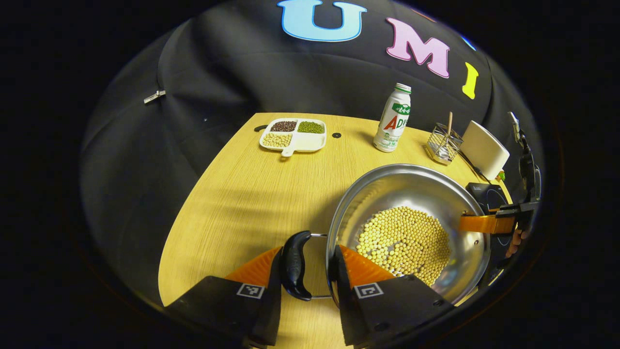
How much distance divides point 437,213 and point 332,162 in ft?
0.805

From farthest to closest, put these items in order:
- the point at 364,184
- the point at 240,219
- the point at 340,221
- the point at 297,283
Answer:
the point at 240,219 → the point at 364,184 → the point at 340,221 → the point at 297,283

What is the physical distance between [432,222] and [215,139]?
0.774 meters

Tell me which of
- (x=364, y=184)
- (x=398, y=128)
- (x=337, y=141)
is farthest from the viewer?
(x=337, y=141)

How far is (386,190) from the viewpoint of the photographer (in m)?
0.215

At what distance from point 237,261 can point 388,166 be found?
0.255 m

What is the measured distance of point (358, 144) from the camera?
1.243 ft

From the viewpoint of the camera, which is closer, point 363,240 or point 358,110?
point 363,240

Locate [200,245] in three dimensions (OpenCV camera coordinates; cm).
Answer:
(-16.1, 11.3, 16.6)

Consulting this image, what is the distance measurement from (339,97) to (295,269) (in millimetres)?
610

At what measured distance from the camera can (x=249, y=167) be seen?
291 mm

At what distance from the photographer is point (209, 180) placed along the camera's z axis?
0.259m

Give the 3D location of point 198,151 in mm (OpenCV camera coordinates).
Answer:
(-484, -125, 543)

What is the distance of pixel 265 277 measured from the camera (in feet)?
0.272

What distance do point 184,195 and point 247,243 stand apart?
63.3 cm

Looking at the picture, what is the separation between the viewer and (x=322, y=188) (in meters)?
0.264

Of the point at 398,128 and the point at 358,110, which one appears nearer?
the point at 398,128

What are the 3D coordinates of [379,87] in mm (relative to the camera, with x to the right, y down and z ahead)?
(280, -409, 473)

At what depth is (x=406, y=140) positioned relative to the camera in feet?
1.352

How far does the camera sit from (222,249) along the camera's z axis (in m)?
0.168

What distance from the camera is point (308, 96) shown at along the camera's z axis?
19.85 inches

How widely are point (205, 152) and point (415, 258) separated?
78.0 cm
